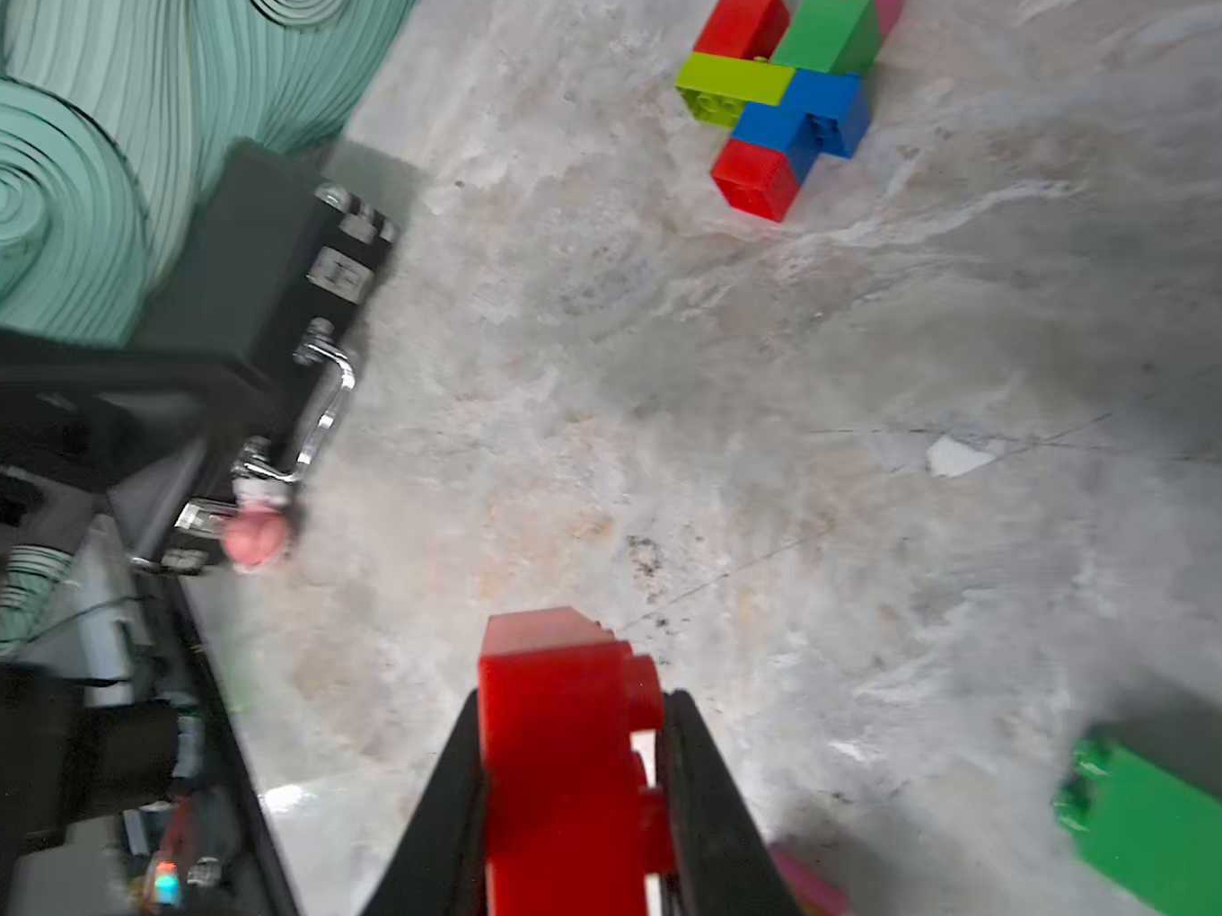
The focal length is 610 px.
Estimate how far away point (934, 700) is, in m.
0.223
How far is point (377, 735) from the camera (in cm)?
35.9
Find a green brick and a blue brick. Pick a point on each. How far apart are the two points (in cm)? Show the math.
Green brick: pixel (830, 42), depth: about 28.4 cm
Blue brick: pixel (769, 125), depth: about 28.9 cm
Gap in the image plane: about 4.3 cm
Depth gap = 28.9 - 28.4 = 0.5 cm
Distance = sqrt(gap in the image plane^2 + depth gap^2) = sqrt(4.3^2 + 0.5^2) = 4.3 cm
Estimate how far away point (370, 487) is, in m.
0.421
